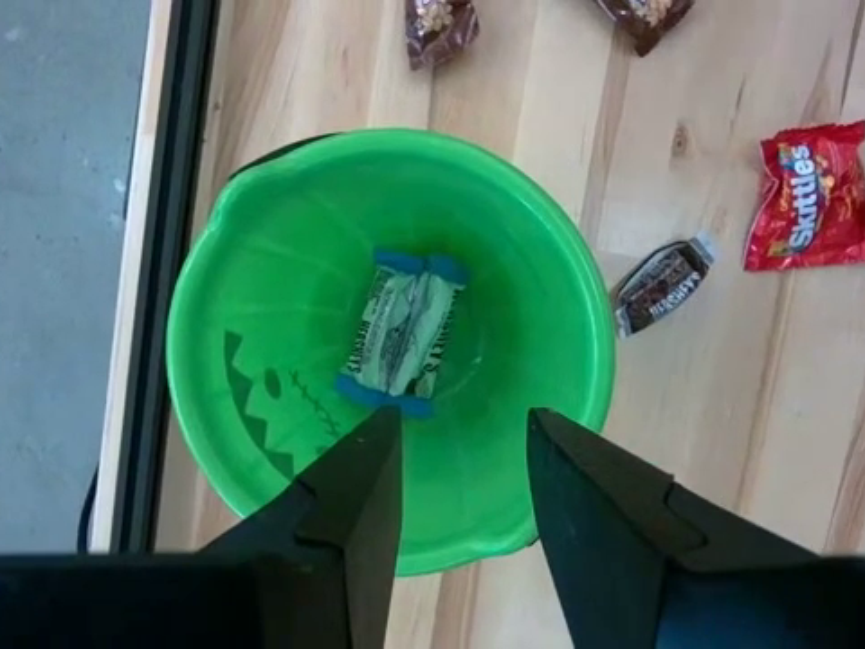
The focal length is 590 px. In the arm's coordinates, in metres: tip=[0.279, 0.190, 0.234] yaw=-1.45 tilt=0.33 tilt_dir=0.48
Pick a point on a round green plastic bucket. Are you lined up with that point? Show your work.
Round green plastic bucket: at (391, 190)
Going straight down, the gripper lands at: (481, 349)
Error right in the picture ≈ -0.037 m
Error up in the picture ≈ 0.074 m
Picture right, in the arm's axes = (cos(yaw), sin(yaw)) = (cos(-1.45), sin(-1.45)) = (0.121, -0.993)
Picture up, in the arm's axes = (-sin(yaw), cos(yaw)) = (0.993, 0.121)
Move = error right * picture right + error up * picture up = -0.037 * (0.121, -0.993) + 0.074 * (0.993, 0.121) = (0.069, 0.046) m
New position = tip + move = (0.279, 0.190) + (0.069, 0.046) = (0.348, 0.236) m
Distance to move = sqrt(0.069^2 + 0.046^2) = 0.083 m
Lined up (within 0.02 m)? 0.083 >= 0.02, so no
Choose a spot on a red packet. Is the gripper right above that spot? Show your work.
Red packet: at (811, 231)
Going straight down, the gripper lands at: (481, 349)
Error right in the picture ≈ 0.180 m
Error up in the picture ≈ 0.065 m
Picture right, in the arm's axes = (cos(yaw), sin(yaw)) = (cos(-1.45), sin(-1.45)) = (0.121, -0.993)
Picture up, in the arm's axes = (-sin(yaw), cos(yaw)) = (0.993, 0.121)
Move = error right * picture right + error up * picture up = 0.180 * (0.121, -0.993) + 0.065 * (0.993, 0.121) = (0.086, -0.171) m
New position = tip + move = (0.279, 0.190) + (0.086, -0.171) = (0.365, 0.019) m
Distance to move = sqrt(0.086^2 + (-0.171)^2) = 0.191 m
Lined up (within 0.02 m)? 0.191 >= 0.02, so no
